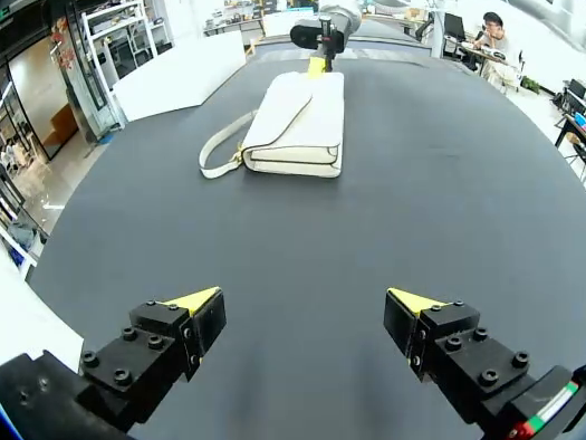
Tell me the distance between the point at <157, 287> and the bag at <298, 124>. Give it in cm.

28.0

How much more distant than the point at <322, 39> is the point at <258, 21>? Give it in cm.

341.0

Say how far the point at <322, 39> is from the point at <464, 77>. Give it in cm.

67.2

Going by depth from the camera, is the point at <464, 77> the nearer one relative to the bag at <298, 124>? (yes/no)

no

